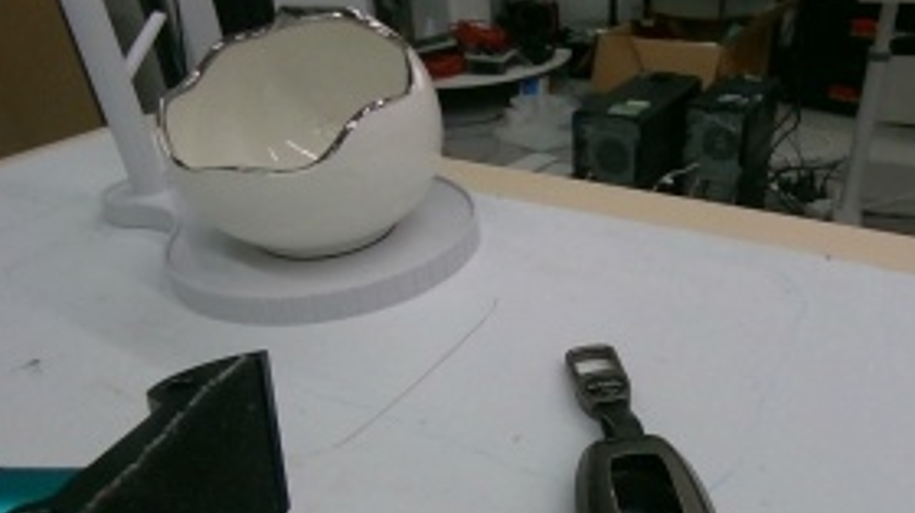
- Based on the image, is the bowl @ (299,122) more than 2 in across?
- yes
- Should the bowl @ (299,122) go left or right if it is to be horizontally centred in this photo?
- right
